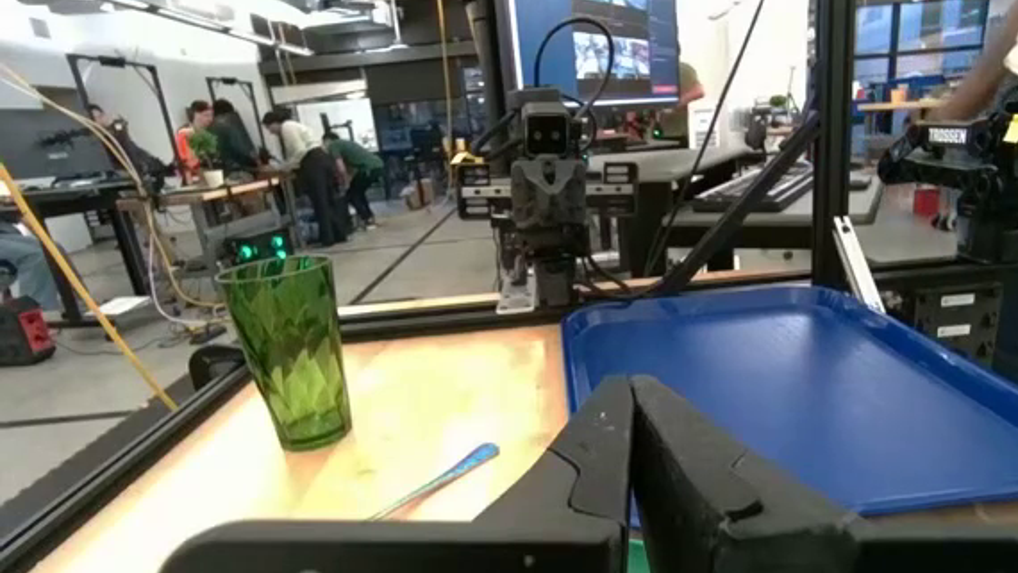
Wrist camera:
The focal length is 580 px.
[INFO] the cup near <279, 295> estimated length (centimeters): 16.9
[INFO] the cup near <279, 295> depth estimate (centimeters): 46.3
